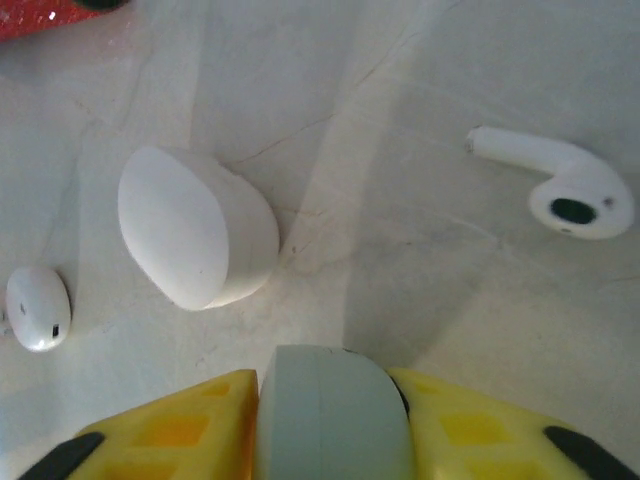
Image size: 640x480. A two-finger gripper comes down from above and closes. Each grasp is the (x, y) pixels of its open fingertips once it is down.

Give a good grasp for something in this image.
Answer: [[557, 287], [606, 75]]

